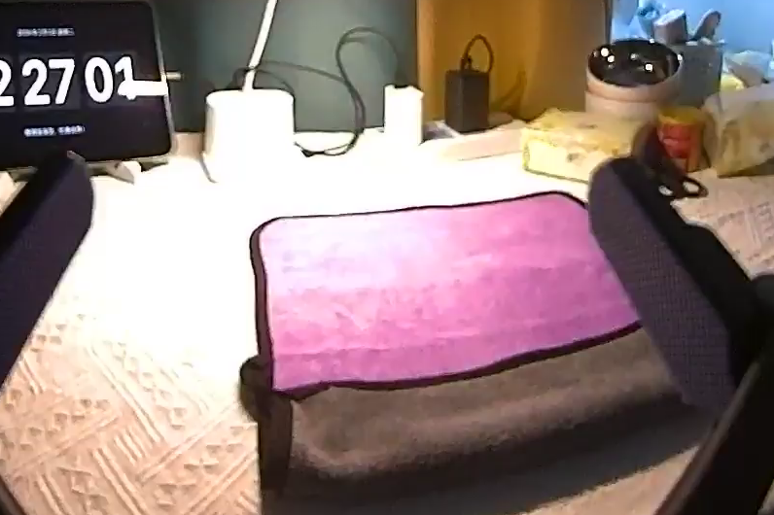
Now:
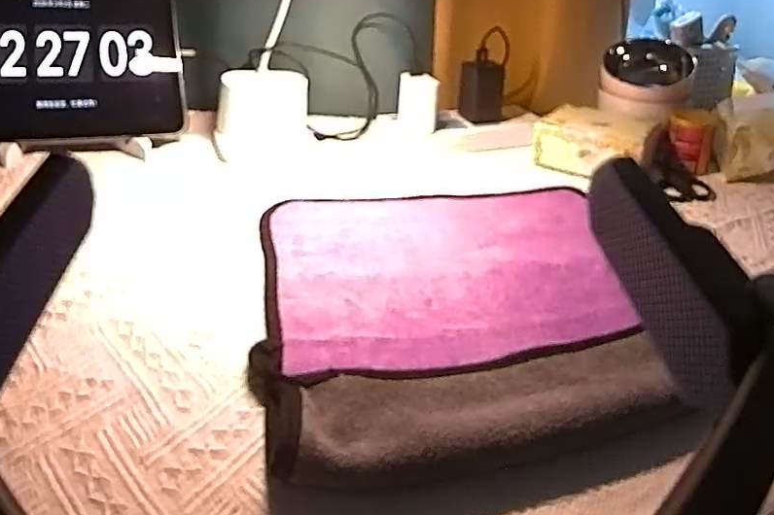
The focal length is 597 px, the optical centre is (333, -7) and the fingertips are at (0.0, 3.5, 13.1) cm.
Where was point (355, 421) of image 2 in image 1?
[347, 431]
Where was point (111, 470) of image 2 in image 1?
[107, 488]
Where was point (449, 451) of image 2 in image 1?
[441, 457]
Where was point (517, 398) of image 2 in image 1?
[509, 403]
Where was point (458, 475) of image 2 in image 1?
[452, 482]
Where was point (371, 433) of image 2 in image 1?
[363, 443]
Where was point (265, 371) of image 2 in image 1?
[257, 386]
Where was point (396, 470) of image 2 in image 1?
[388, 478]
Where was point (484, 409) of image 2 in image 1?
[476, 415]
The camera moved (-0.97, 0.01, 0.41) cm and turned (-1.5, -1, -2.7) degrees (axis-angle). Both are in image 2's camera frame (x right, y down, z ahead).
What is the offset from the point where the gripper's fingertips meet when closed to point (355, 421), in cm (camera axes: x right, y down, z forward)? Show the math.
Same point in image 1: (347, 431)
Lens distortion: too large to triangulate
Depth by eye ≈ 23.5 cm
Right of the camera ≈ 1.1 cm
Down from the camera ≈ 20.8 cm
From the fingertips = (right, down, depth) - fingertips = (1.1, 20.8, 23.5) - (0.0, 3.5, 13.1) = (1.1, 17.3, 10.4) cm
Would closing now pinch that exact spot? no
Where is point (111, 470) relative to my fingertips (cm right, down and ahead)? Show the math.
Same point in image 1: (107, 488)
Lens distortion: too large to triangulate
Depth by eye ≈ 19.1 cm
Right of the camera ≈ -10.1 cm
Down from the camera ≈ 21.7 cm
From the fingertips = (right, down, depth) - fingertips = (-10.1, 21.7, 19.1) - (0.0, 3.5, 13.1) = (-10.1, 18.2, 6.0) cm
Would closing now pinch that exact spot? no
